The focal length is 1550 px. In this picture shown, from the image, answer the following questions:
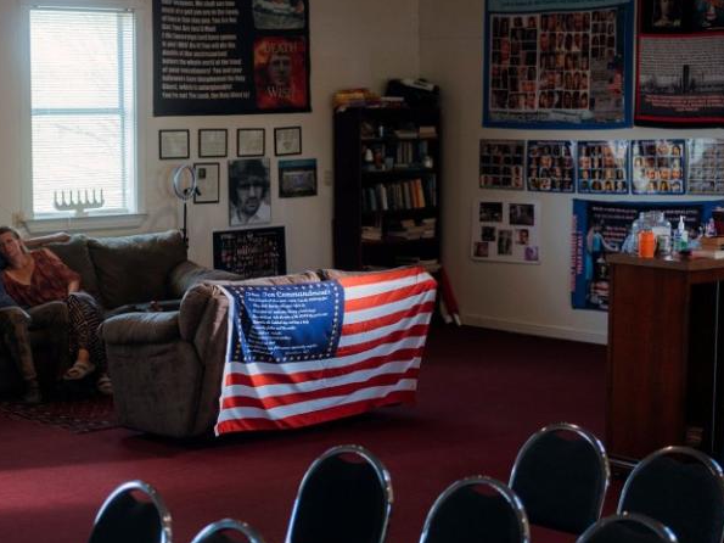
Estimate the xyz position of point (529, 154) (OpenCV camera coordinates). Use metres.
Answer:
(1.36, -0.95, 12.69)

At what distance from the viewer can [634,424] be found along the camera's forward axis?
7.86 metres

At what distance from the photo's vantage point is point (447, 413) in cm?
962

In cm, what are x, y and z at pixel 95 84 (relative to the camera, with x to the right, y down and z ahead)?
(-198, -139, 1152)

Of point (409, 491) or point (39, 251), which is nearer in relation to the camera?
point (409, 491)

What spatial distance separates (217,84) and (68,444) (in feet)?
14.1

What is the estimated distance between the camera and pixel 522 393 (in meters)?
10.3

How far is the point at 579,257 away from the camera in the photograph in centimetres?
1240

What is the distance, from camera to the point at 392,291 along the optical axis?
911 centimetres

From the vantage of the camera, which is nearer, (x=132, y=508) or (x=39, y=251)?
(x=132, y=508)

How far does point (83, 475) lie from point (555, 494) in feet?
11.2

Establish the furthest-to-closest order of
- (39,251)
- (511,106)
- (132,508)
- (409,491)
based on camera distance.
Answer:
1. (511,106)
2. (39,251)
3. (409,491)
4. (132,508)

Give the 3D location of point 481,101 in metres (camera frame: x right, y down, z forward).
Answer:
(0.99, -1.42, 13.04)

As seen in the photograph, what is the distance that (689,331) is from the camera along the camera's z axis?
7.72 m

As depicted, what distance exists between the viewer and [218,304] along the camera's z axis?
8.31 metres

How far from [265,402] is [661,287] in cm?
232

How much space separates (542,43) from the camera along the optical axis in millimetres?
12522

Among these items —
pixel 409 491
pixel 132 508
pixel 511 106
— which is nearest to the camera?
pixel 132 508

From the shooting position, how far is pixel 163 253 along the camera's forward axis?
1139cm

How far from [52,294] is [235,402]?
2514 mm

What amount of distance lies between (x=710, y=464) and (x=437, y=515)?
948 millimetres

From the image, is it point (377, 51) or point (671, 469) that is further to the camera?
point (377, 51)

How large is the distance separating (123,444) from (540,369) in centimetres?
365
